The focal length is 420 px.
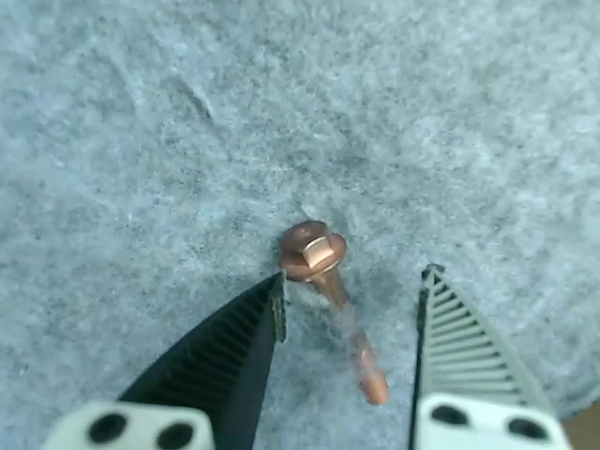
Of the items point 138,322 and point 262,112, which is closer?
point 262,112

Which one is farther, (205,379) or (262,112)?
(262,112)

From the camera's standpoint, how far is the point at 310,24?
108 millimetres

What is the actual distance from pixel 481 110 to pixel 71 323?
14.1 cm

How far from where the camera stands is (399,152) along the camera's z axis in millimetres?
121

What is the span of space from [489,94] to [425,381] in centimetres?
8.0

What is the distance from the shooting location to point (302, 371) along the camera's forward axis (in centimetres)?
14.9

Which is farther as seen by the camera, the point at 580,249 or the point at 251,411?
the point at 580,249

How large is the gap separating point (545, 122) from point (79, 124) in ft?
0.423

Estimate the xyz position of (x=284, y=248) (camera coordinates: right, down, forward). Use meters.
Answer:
(-0.005, 0.007, 0.124)

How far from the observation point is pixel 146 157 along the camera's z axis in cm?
11.8

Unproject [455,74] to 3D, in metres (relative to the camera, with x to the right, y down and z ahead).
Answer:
(0.042, -0.040, 0.114)

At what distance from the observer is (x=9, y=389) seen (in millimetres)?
146

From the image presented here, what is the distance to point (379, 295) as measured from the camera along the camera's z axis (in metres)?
0.139

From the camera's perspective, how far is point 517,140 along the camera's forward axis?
0.400 ft

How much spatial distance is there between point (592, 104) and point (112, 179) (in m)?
0.137

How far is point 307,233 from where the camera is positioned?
0.119 meters

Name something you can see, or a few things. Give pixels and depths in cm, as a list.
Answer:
- copper bolt (331, 298): 12.8 cm
